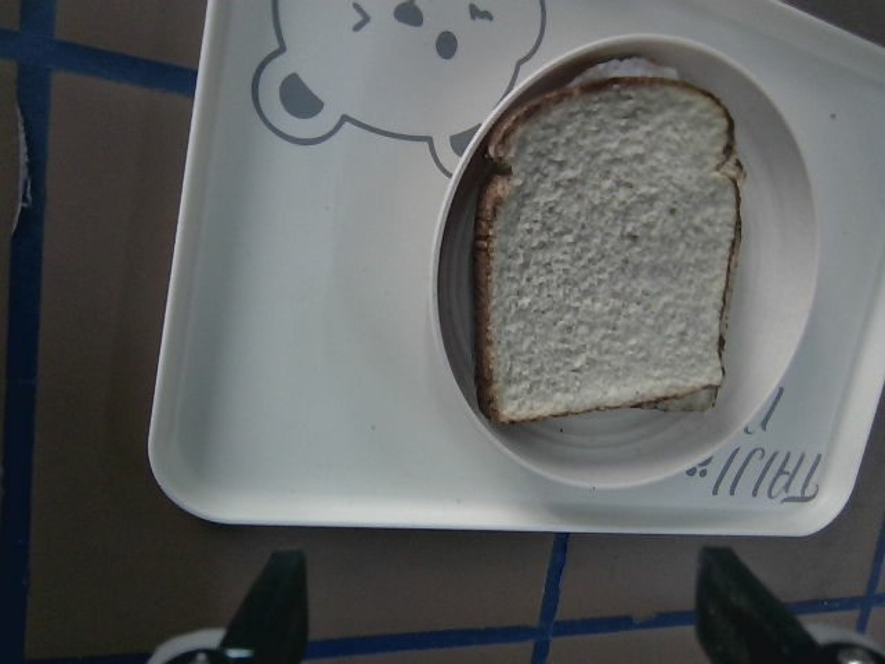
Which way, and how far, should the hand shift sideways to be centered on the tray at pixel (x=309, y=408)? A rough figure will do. left 3 in
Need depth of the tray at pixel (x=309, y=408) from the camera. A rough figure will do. approx. 10 in
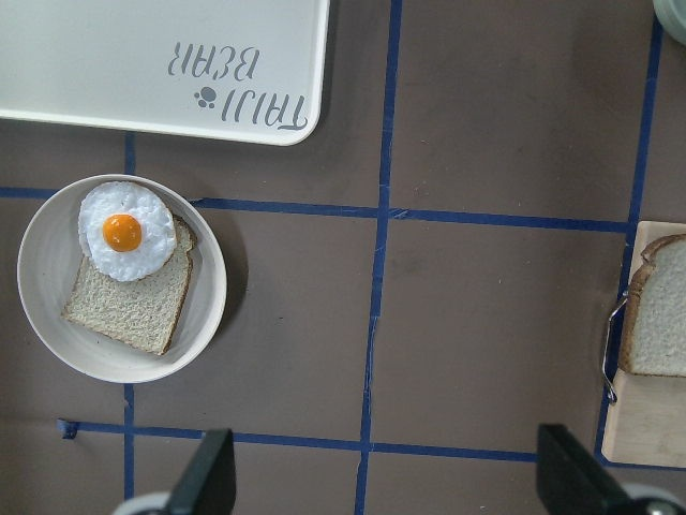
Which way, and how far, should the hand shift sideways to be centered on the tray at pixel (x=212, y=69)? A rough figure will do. left 5 in
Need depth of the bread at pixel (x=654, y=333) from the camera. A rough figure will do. approx. 18 in
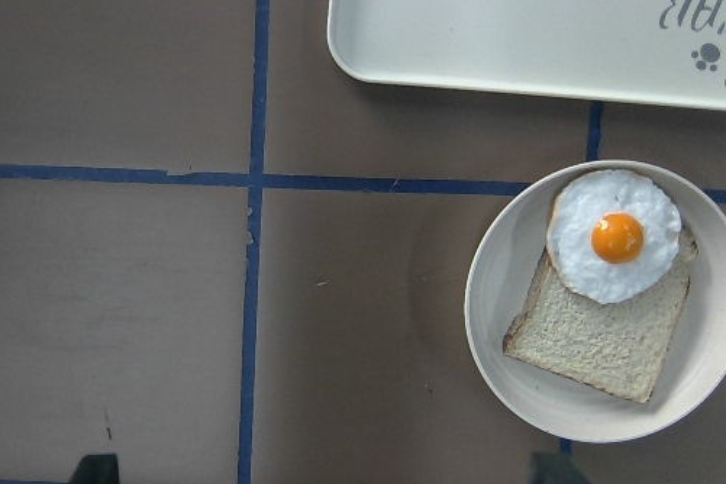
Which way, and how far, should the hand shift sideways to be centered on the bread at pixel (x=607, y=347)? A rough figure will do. right 9 in
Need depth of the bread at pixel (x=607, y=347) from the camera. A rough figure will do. approx. 19 in
